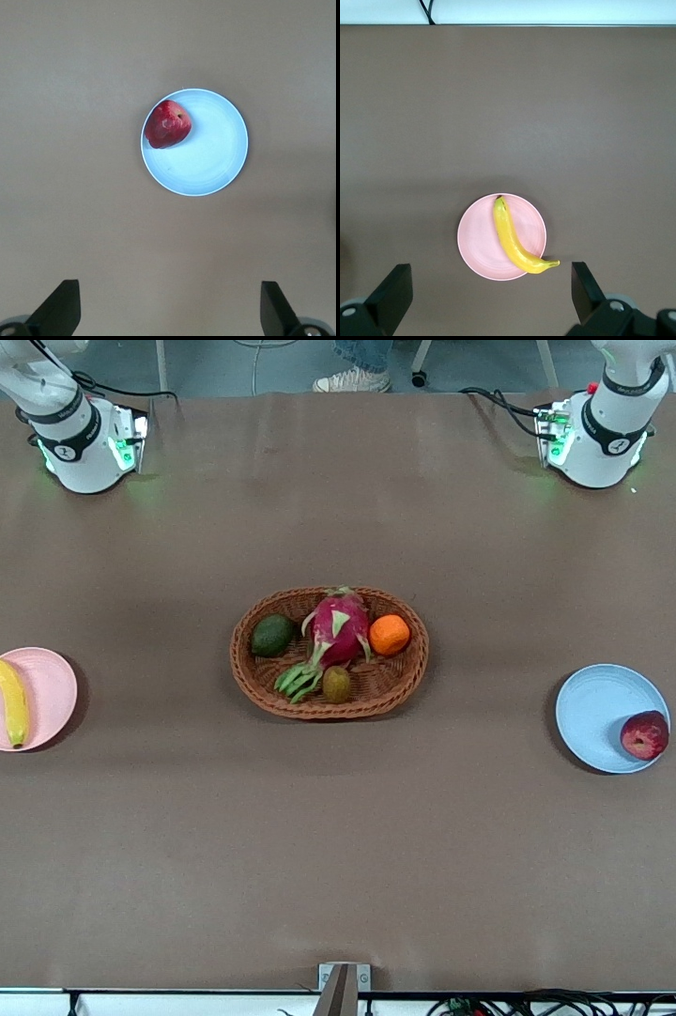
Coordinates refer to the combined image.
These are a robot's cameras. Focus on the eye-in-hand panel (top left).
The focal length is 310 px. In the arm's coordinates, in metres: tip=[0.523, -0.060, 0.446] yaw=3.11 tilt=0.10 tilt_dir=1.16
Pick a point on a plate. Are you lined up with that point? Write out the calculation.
Plate: at (211, 148)
Going straight down, the gripper lands at: (192, 175)
Offset right in the picture: about 0.038 m
Offset up in the picture: about 0.051 m
Picture right, in the arm's axes = (cos(yaw), sin(yaw)) = (cos(3.11), sin(3.11)) = (-1.000, 0.032)
Picture up, in the arm's axes = (-sin(yaw), cos(yaw)) = (-0.032, -1.000)
Move = offset right * picture right + offset up * picture up = 0.038 * (-1.000, 0.032) + 0.051 * (-0.032, -1.000) = (-0.040, -0.050) m
Target = tip + move = (0.523, -0.060) + (-0.040, -0.050) = (0.483, -0.110) m
Length of the move = sqrt((-0.040)^2 + (-0.050)^2) = 0.064 m
Lined up (within 0.02 m)? 0.064 >= 0.02, so no
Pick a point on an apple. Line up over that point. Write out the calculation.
Apple: at (168, 124)
Going straight down, the gripper lands at: (192, 175)
Offset right in the picture: about -0.038 m
Offset up in the picture: about 0.097 m
Picture right, in the arm's axes = (cos(yaw), sin(yaw)) = (cos(3.11), sin(3.11)) = (-1.000, 0.032)
Picture up, in the arm's axes = (-sin(yaw), cos(yaw)) = (-0.032, -1.000)
Move = offset right * picture right + offset up * picture up = -0.038 * (-1.000, 0.032) + 0.097 * (-0.032, -1.000) = (0.035, -0.098) m
Target = tip + move = (0.523, -0.060) + (0.035, -0.098) = (0.558, -0.158) m
Length of the move = sqrt(0.035^2 + (-0.098)^2) = 0.104 m
Lined up to begin with (within 0.02 m)? 0.104 >= 0.02, so no
